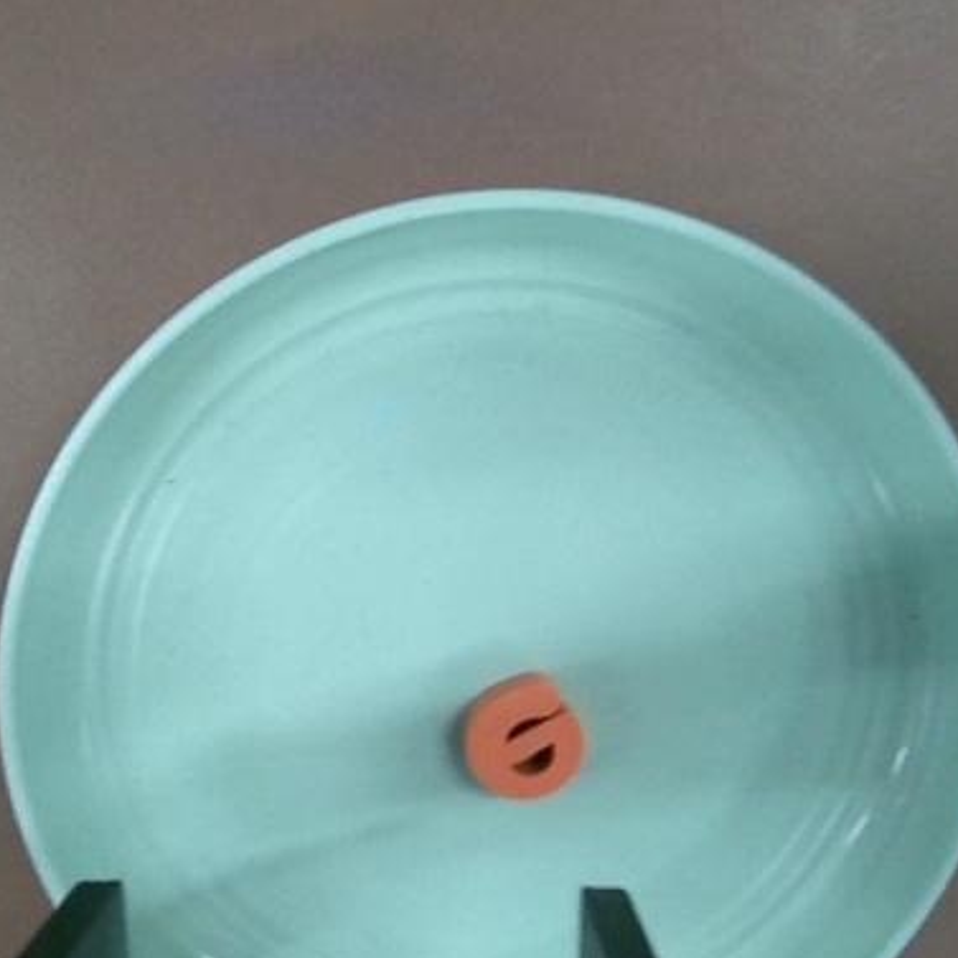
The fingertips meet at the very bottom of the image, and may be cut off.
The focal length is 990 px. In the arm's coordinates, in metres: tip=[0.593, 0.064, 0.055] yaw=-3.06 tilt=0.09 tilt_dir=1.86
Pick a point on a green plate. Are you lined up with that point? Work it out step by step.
Green plate: at (476, 438)
Where the gripper would land: (366, 788)
Offset right in the image: about 0.024 m
Offset up in the image: about 0.076 m
Image right, in the arm's axes = (cos(yaw), sin(yaw)) = (cos(-3.06), sin(-3.06)) = (-0.997, -0.082)
Image up, in the arm's axes = (-sin(yaw), cos(yaw)) = (0.082, -0.997)
Move = offset right * image right + offset up * image up = 0.024 * (-0.997, -0.082) + 0.076 * (0.082, -0.997) = (-0.018, -0.078) m
Goal = tip + move = (0.593, 0.064) + (-0.018, -0.078) = (0.575, -0.014) m
Distance to move = sqrt((-0.018)^2 + (-0.078)^2) = 0.080 m
Lined up (within 0.02 m)? 0.080 >= 0.02, so no
